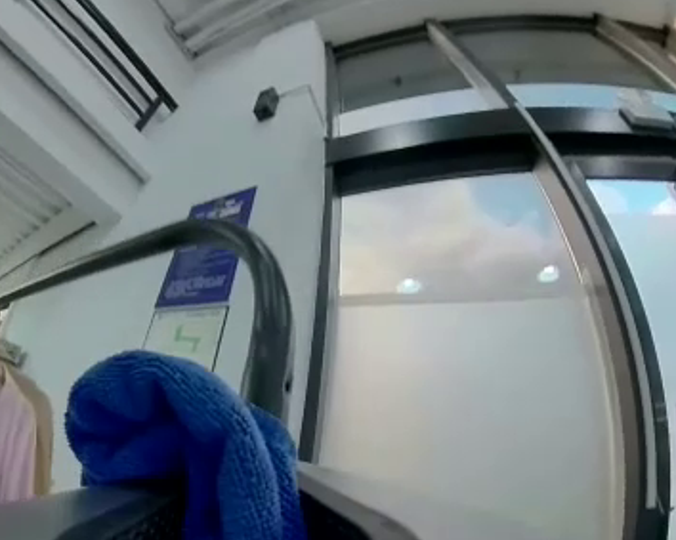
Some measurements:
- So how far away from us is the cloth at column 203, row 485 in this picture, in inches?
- 2.2 in.
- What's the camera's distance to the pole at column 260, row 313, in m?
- Somewhere near 0.146 m.
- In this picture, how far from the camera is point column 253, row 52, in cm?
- Approximately 217.4 cm.
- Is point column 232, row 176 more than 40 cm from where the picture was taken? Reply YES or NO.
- YES
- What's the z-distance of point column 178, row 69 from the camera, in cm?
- Estimated at 228.6 cm.
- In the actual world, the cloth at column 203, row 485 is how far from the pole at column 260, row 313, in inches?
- 3.8 in
